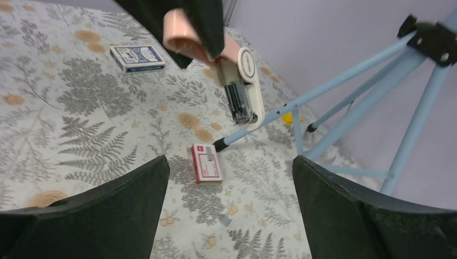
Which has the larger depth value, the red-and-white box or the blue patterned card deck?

the blue patterned card deck

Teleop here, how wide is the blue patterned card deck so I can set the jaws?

approximately 4 inches

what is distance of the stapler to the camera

approximately 7 inches

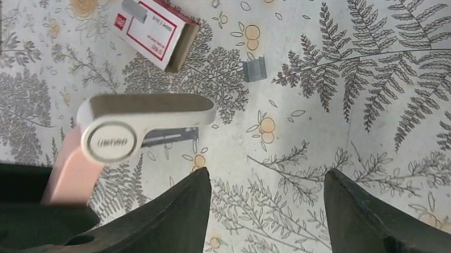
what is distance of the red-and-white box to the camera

approximately 9 inches

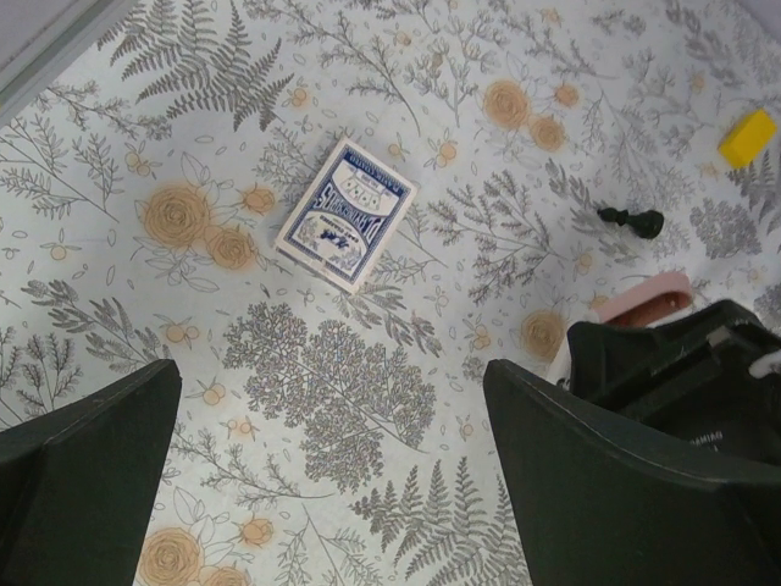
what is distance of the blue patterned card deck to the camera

approximately 14 inches

